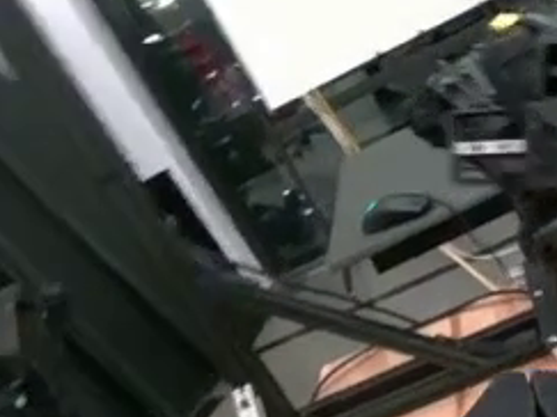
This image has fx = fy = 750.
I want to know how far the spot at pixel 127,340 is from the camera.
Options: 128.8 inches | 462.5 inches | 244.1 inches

128.8 inches

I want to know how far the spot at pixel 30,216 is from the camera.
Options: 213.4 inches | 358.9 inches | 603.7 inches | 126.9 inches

126.9 inches

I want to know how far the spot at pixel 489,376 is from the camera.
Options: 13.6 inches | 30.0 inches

30.0 inches

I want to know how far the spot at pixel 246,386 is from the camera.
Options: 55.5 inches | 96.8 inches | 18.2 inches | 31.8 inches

31.8 inches

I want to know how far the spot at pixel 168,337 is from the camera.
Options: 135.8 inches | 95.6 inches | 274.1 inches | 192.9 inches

135.8 inches

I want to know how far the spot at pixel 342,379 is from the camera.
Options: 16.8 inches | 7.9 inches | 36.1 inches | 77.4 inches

36.1 inches

